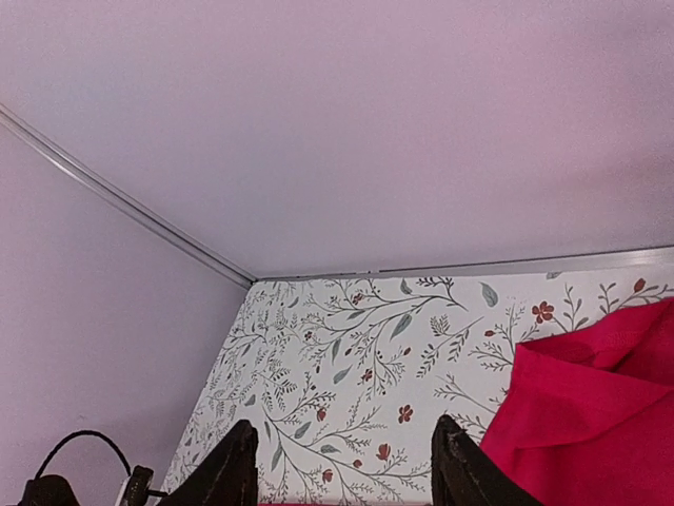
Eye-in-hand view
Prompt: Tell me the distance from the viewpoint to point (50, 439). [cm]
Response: It's 49.1 centimetres away.

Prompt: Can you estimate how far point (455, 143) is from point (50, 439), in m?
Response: The distance is about 0.844 metres.

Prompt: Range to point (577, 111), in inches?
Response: 5.9 inches or so.

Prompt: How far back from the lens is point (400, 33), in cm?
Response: Point (400, 33) sits about 16.0 centimetres away.

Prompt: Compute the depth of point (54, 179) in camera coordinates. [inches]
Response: Somewhere near 22.0 inches.

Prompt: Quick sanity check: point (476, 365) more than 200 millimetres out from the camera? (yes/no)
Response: yes

